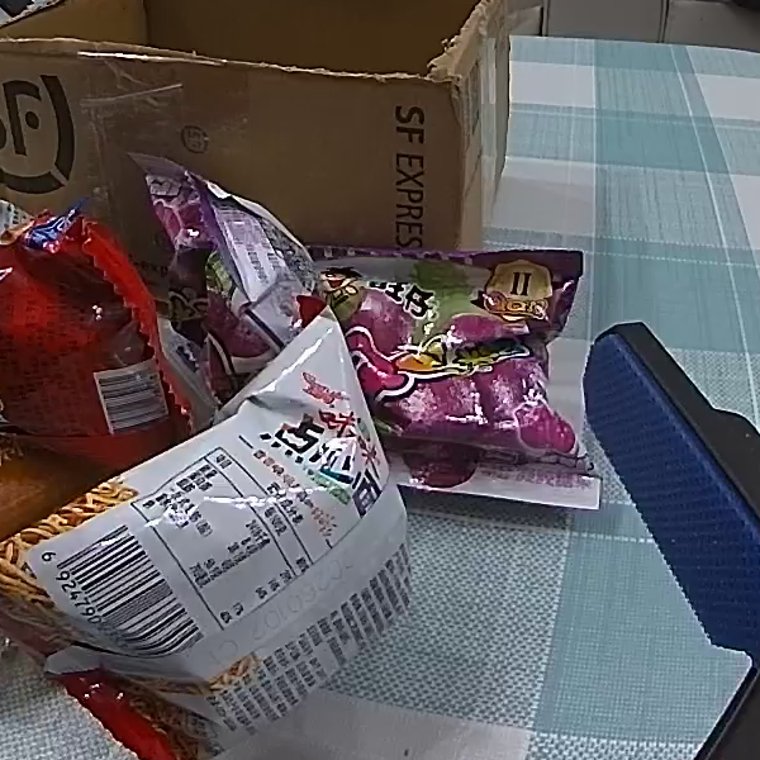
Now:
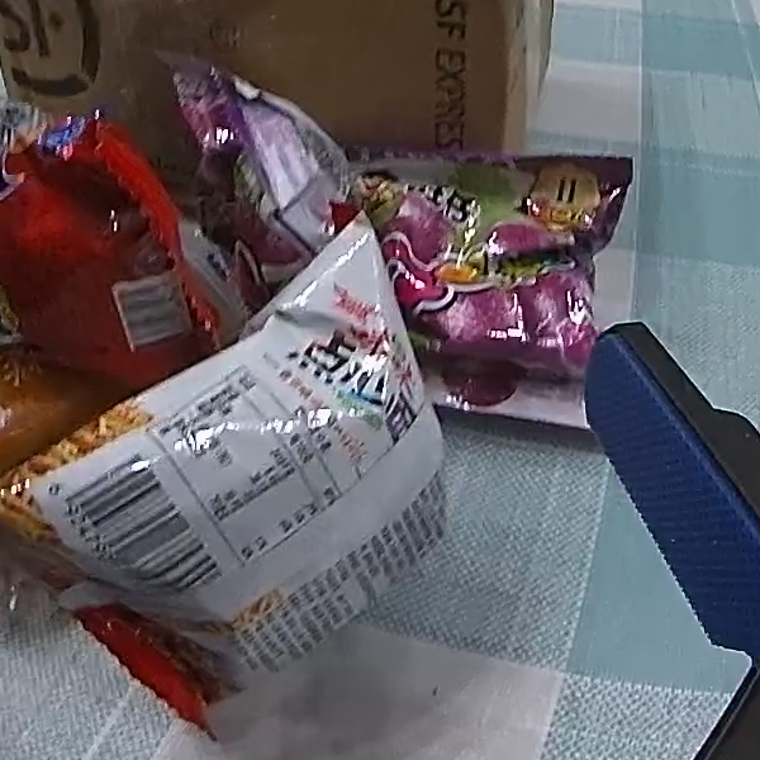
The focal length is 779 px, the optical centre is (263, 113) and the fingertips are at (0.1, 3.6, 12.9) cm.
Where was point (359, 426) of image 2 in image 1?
[328, 500]
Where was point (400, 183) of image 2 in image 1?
[363, 279]
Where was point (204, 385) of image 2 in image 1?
[183, 464]
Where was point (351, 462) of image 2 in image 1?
[322, 534]
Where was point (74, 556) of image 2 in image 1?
[64, 620]
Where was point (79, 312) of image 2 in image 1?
[61, 398]
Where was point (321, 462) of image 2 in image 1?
[293, 534]
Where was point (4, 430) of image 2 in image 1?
out of view
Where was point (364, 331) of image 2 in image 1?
[331, 414]
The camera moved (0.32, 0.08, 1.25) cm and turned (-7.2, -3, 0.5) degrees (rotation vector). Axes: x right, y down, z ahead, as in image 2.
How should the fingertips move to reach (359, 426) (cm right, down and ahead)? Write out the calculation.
Same point in image 1: (328, 500)
Lens distortion: too large to triangulate
Depth ≈ 12.3 cm
Right of the camera ≈ 1.6 cm
Down from the camera ≈ 5.3 cm
From the fingertips = (right, down, depth) − fingertips = (1.6, 5.3, 12.3) − (0.1, 3.6, 12.9) = (1.5, 1.7, -0.6) cm
Would the fingertips close on that exact spot? maybe
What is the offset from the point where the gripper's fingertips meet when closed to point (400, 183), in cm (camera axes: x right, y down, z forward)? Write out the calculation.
Same point in image 1: (363, 279)
Lens distortion: small
Corrected for the turn = (363, 279) rotated by (7.2, 3, -0.5) degrees = (404, 179)
Parallax in x = 404 − 400 = 4 px, too small to triangulate
Depth ≈ 21.5 cm
Right of the camera = (x − centre x) × depth ÷ focal length = (400 − 263) × 21.5 ÷ 779 = 3.8 cm
Down from the camera = (y − centre y) × depth ÷ focal length = (183 − 113) × 21.5 ÷ 779 = 1.9 cm
From the fingertips = (right, down, depth) − fingertips = (3.8, 1.9, 21.5) − (0.1, 3.6, 12.9) = (3.7, -1.7, 8.6) cm
Would the fingertips close on that exact spot? no
